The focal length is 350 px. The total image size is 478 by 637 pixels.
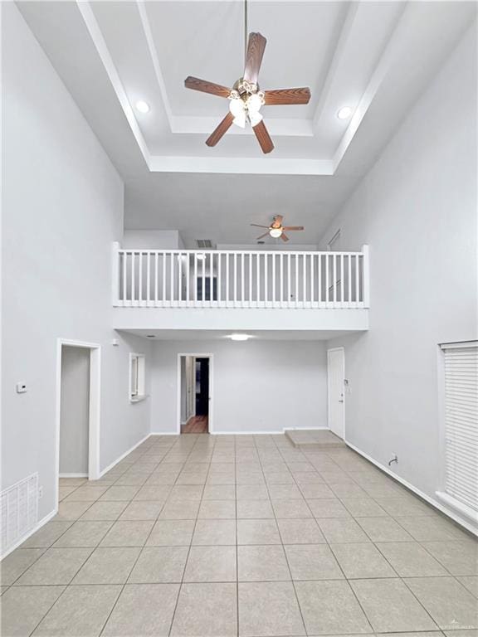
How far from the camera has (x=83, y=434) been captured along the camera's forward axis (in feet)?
15.7

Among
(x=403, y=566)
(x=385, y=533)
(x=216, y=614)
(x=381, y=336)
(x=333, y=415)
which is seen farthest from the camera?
(x=333, y=415)

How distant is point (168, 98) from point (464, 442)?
5.35 meters

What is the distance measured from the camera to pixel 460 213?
3.27 meters

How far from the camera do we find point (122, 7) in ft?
10.5

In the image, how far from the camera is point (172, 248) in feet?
26.3

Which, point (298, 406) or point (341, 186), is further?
point (298, 406)

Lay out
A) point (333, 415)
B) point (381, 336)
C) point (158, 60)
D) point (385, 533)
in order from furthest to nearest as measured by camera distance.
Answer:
point (333, 415) > point (381, 336) > point (158, 60) > point (385, 533)

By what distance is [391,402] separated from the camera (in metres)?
4.63

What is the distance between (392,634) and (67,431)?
4.31 meters

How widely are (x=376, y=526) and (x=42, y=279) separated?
4.03m

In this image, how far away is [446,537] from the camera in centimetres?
309

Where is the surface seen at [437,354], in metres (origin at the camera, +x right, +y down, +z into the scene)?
(2.08, 0.38, 3.61)

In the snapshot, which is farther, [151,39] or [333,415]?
[333,415]

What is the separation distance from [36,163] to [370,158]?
4.50 m

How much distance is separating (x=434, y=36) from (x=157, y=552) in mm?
5321

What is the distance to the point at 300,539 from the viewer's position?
10.2 ft

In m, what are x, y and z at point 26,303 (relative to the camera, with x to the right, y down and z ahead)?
(-1.92, -0.13, 3.12)

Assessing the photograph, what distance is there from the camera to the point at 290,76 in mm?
4375

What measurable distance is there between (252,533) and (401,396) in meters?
2.47

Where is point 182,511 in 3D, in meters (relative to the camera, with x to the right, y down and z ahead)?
(-0.61, 2.06, 3.69)

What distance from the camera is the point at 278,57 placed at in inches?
160

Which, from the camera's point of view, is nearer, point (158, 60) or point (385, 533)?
point (385, 533)
